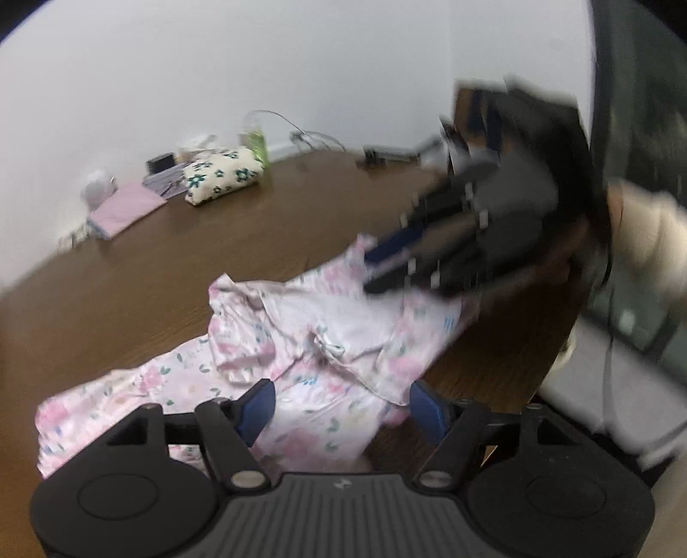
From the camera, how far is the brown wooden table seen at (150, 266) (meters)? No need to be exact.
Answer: approximately 0.38 m
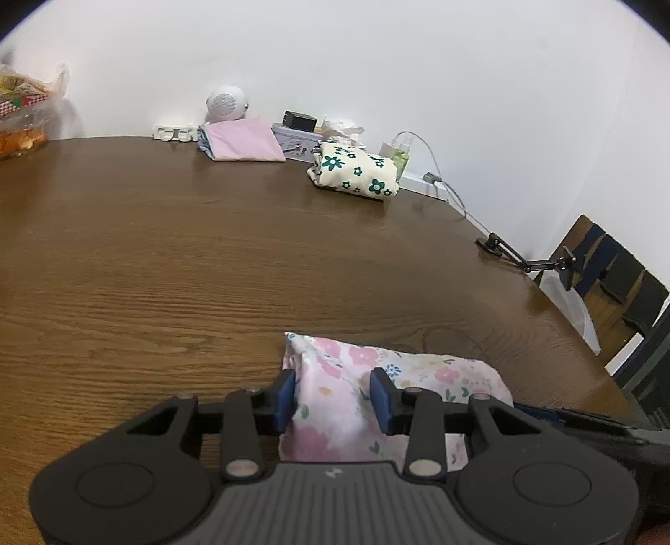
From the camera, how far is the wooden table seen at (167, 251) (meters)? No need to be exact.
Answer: approximately 0.25 m
